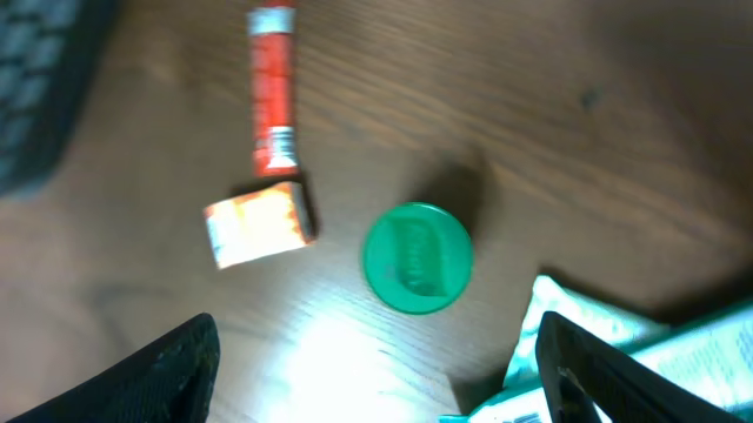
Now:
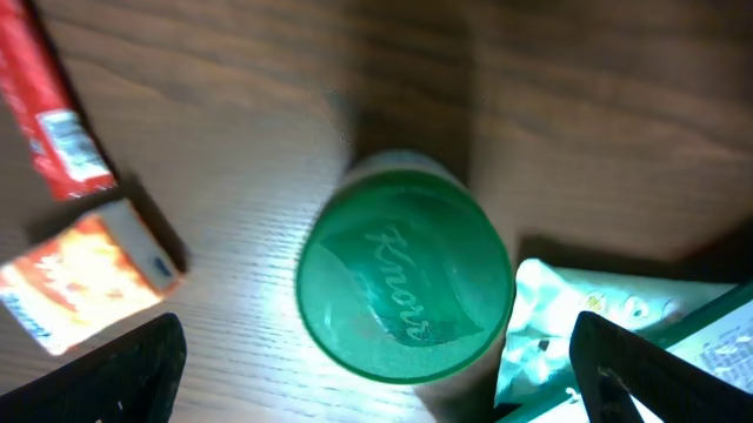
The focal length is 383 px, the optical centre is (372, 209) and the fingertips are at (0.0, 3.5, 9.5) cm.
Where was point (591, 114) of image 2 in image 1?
[596, 194]
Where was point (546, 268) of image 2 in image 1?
[554, 284]
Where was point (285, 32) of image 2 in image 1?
[421, 112]
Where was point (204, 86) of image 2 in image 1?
[365, 131]
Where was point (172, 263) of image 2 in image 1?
[311, 230]
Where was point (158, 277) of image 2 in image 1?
[305, 232]
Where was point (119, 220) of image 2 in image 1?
[295, 192]
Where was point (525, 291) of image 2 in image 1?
[537, 299]
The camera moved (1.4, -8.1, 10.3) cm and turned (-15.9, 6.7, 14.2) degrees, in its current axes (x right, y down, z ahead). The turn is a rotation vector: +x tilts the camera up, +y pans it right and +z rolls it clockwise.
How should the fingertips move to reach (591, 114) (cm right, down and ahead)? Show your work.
Same point in image 1: (596, 194)
Lens distortion: small
Corrected for the turn = (596, 194) rotated by (15.9, -6.7, -14.2) degrees = (529, 38)
Disparity in y = 38 - 114 = -76 px
Pixels from centre = 38 - 209 = -171 px
Depth = (focal length × move down - pixels from centre × move ahead) / disparity = (383 × (-8.1) - (-171) × 10.3) / (-76) = (-3102.3 - (-1761.3)) / (-76) = -1341 / (-76) = 17.6 cm
Right of the camera = (x - centre x) × depth / focal length = (591 - 372) × 17.6 / 383 = 10.1 cm
Down from the camera = (y - centre y) × depth / focal length = (114 - 209) × 17.6 / 383 = -4.4 cm
Offset = (right, down, depth) - fingertips = (10.1, -4.4, 17.6) - (0.0, 3.5, 9.5) = (10.1, -7.9, 8.1) cm
Between the fingers? no
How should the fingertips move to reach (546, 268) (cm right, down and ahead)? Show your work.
Same point in image 1: (554, 284)
Lens distortion: small
Corrected for the turn = (554, 284) rotated by (15.9, -6.7, -14.2) degrees = (501, 137)
Disparity in y = 137 - 268 = -131 px
Pixels from centre = 137 - 209 = -72 px
Depth = (focal length × move down - pixels from centre × move ahead) / disparity = (383 × (-8.1) - (-72) × 10.3) / (-131) = (-3102.3 - (-741.6)) / (-131) = -2360.7 / (-131) = 18.0 cm
Right of the camera = (x - centre x) × depth / focal length = (546 - 372) × 18.0 / 383 = 8.2 cm
Down from the camera = (y - centre y) × depth / focal length = (268 - 209) × 18.0 / 383 = 2.8 cm
Offset = (right, down, depth) - fingertips = (8.2, 2.8, 18.0) - (0.0, 3.5, 9.5) = (8.2, -0.7, 8.5) cm
Between the fingers? no
